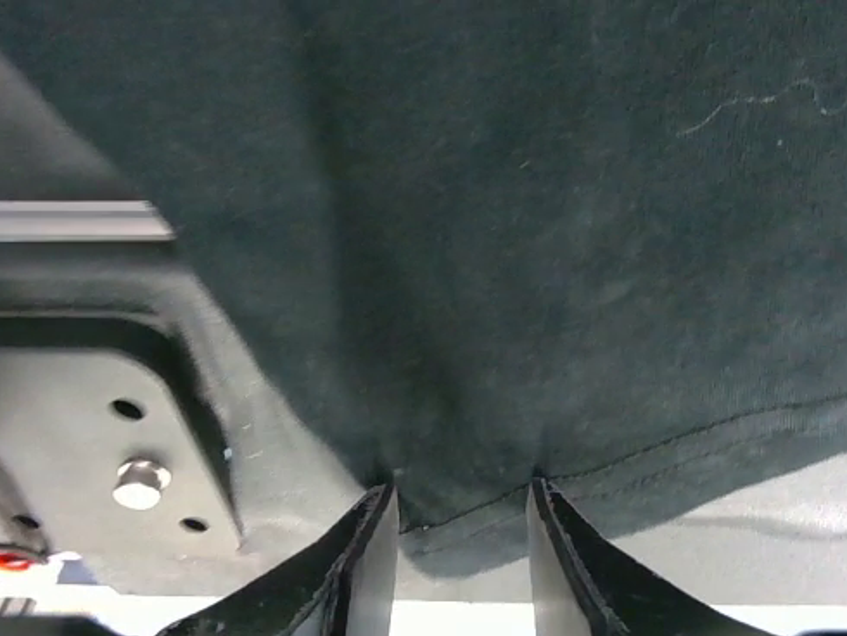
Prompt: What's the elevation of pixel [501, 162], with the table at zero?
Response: 0.0 centimeters

